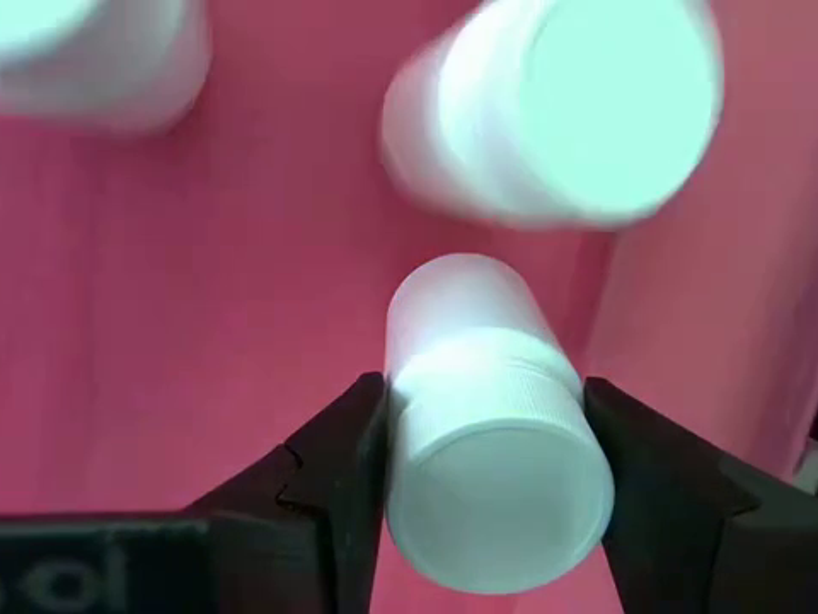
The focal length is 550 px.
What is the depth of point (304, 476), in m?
0.066
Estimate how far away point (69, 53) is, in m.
0.061
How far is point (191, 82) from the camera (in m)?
0.112
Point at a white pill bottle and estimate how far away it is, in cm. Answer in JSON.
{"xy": [488, 452], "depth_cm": 8.0}
